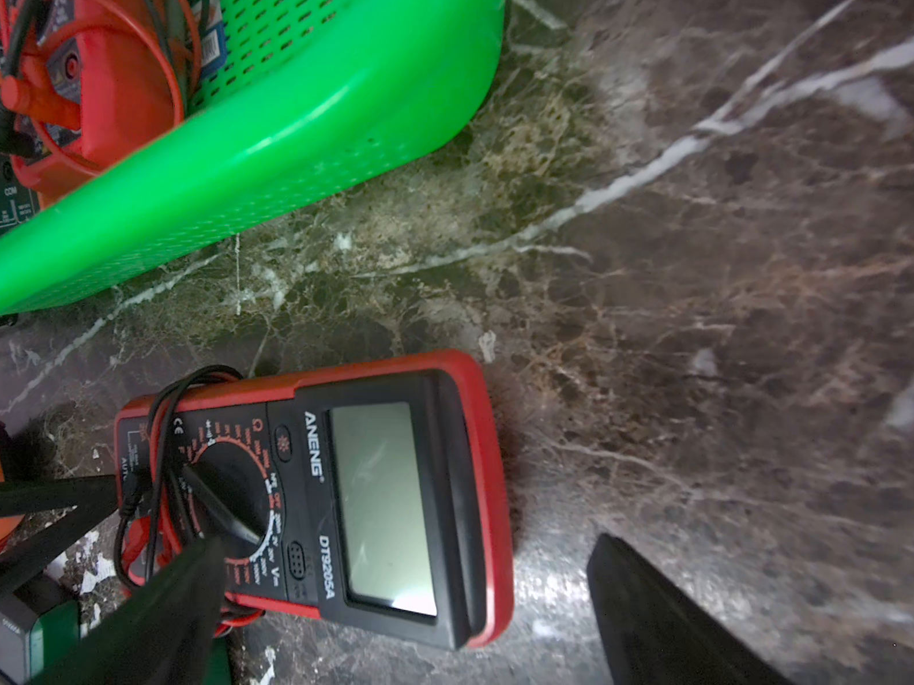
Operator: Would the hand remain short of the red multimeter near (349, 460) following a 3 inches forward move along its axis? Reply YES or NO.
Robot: NO
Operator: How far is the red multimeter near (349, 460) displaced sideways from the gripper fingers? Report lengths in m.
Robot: Probably 0.02 metres left.
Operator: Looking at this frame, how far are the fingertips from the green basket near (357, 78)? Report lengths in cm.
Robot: Around 10 centimetres, I'd say.
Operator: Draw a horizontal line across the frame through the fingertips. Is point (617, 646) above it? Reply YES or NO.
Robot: NO.
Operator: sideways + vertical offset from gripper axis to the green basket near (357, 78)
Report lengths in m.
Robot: Go 0.01 metres left and 0.09 metres up.
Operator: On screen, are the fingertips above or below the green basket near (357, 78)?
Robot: In the picture, the fingertips are below the green basket near (357, 78).
